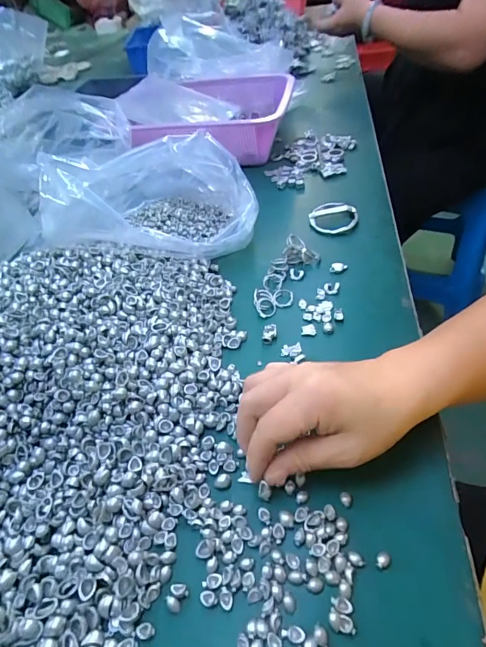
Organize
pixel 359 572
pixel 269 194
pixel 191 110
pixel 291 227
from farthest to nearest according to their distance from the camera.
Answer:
pixel 191 110 > pixel 269 194 > pixel 291 227 > pixel 359 572

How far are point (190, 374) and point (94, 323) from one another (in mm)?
109

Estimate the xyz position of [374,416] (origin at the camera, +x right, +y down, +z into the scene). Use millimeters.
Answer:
(79, 56, 238)

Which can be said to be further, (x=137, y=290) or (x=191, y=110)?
(x=191, y=110)

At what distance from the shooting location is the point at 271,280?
17.07 inches

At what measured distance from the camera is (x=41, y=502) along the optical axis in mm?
279

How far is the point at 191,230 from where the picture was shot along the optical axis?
1.639 feet

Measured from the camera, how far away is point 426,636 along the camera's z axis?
218 millimetres

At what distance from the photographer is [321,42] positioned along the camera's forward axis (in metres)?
0.93

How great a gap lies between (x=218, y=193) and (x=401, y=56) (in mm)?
572

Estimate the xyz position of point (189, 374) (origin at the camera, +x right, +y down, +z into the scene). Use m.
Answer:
(-0.046, 0.044, 0.341)

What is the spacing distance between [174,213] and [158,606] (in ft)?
1.39

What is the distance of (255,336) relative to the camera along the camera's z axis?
38.2cm

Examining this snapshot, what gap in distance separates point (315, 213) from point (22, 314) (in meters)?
0.35

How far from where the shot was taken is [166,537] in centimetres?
26.5

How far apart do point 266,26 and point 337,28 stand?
17.4 centimetres

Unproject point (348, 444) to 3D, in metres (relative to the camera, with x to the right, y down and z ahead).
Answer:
(0.064, 0.074, 0.243)

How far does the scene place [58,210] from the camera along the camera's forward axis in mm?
403

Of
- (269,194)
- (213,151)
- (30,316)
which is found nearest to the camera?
(30,316)

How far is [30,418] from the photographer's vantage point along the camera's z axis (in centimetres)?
32.2

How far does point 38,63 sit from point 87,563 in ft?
4.20

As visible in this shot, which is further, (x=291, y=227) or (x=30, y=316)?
(x=291, y=227)

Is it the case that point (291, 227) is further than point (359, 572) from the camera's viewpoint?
Yes
